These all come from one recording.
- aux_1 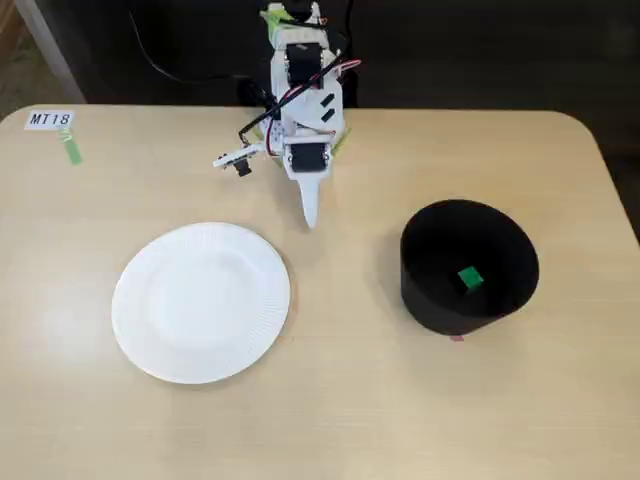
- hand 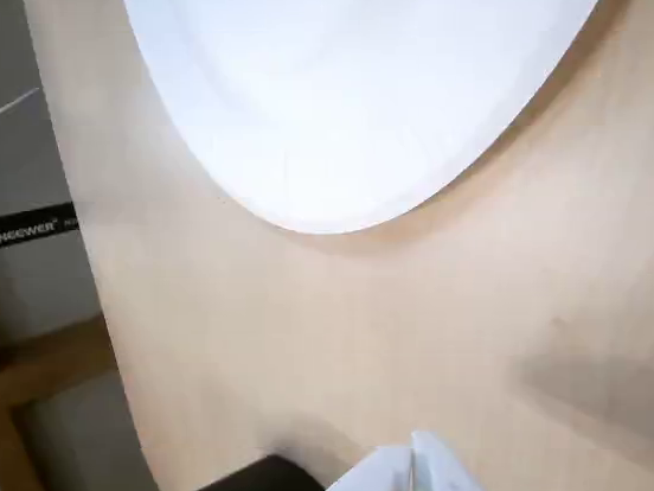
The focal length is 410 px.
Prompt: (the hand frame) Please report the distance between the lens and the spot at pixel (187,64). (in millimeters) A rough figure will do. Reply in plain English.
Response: 148 mm, roughly.

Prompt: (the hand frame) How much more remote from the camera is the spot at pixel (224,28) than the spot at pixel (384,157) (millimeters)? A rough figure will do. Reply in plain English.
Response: Close to 33 mm.

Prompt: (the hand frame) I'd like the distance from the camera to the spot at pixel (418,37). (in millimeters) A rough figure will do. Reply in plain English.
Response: Its depth is about 86 mm.

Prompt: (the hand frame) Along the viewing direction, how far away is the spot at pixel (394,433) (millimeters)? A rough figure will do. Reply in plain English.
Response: Its depth is about 130 mm.

